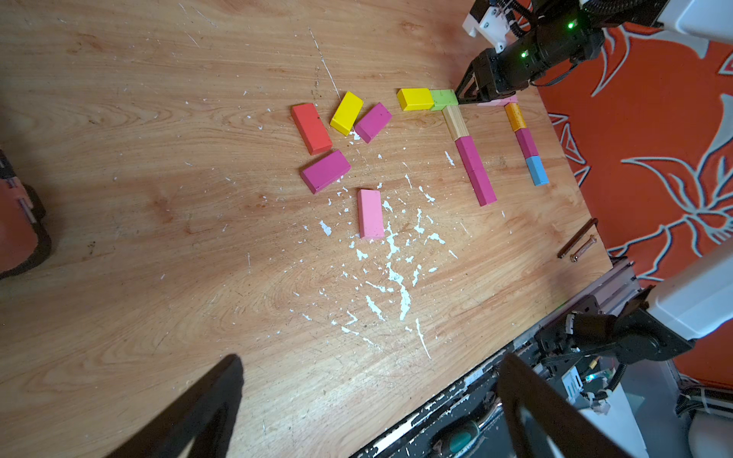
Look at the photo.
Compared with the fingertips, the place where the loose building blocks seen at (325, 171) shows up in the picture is higher.
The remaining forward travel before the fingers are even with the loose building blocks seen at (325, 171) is 25.2 centimeters.
